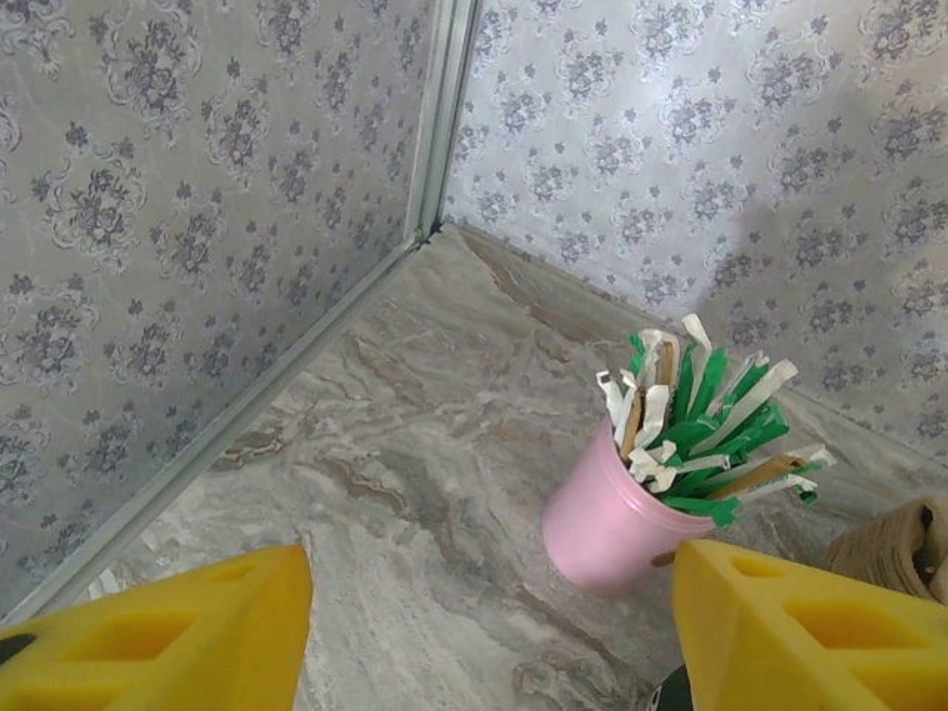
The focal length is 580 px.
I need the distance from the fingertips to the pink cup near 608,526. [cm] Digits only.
34.3
